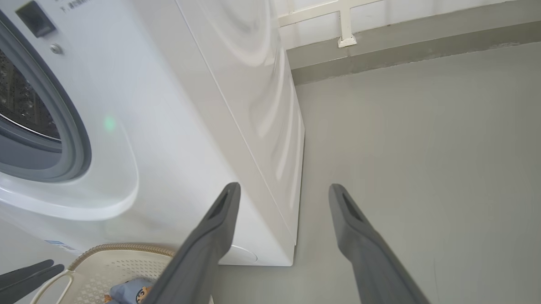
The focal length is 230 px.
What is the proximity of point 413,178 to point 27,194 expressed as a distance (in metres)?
0.71

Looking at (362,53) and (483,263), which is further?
(362,53)

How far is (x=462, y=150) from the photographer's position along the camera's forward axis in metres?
0.47

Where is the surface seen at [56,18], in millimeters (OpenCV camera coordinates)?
(-134, -84, 136)

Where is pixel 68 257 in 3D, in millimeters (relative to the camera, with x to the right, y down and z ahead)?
(-548, 287, 595)

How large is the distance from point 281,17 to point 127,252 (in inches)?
32.73

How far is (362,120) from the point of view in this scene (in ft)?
2.14

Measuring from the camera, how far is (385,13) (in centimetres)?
88.0

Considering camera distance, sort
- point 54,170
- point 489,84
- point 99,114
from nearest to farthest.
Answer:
1. point 99,114
2. point 54,170
3. point 489,84

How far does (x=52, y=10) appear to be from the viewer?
133mm

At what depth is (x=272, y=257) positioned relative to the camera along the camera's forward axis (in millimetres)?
363

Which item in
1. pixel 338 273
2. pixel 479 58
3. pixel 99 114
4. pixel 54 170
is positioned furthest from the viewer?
pixel 479 58

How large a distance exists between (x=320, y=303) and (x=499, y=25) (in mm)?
996

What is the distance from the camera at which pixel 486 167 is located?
426 millimetres

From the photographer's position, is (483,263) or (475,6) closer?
(483,263)

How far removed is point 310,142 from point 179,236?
0.42m

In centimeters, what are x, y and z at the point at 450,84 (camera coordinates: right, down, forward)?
(54.0, -20.2, 64.6)

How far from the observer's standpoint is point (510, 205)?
360 mm

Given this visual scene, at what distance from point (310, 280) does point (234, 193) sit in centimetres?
36.2

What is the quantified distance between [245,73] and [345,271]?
1.162 ft

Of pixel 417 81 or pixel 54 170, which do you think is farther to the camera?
pixel 417 81

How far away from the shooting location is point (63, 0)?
128 mm

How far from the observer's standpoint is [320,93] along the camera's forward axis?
2.734 feet
